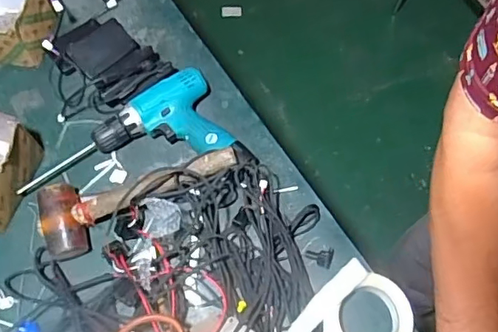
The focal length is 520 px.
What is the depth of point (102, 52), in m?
0.825
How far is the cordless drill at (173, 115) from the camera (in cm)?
78.1
